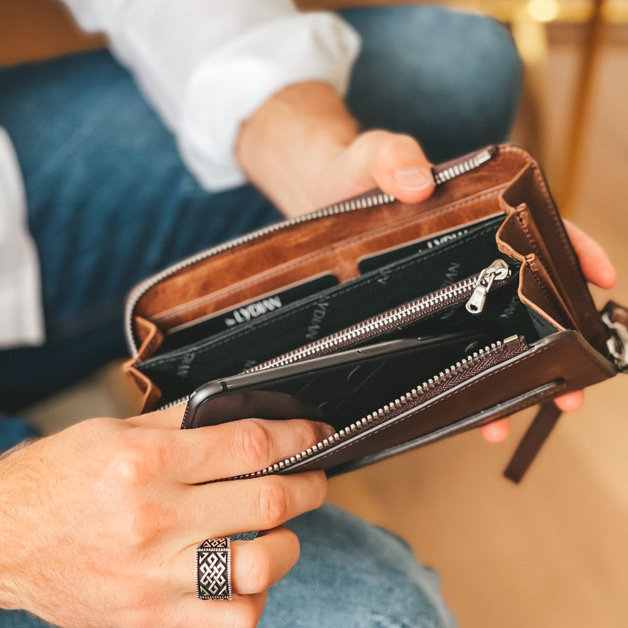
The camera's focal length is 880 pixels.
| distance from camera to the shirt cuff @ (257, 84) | 21.1 inches |
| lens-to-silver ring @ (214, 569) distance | 13.4 inches |
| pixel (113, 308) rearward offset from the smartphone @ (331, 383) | 7.7 inches |
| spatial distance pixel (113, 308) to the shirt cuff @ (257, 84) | 6.4 inches |
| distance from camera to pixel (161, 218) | 21.8 inches |
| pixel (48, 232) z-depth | 20.6 inches |
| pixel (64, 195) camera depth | 20.7 inches |
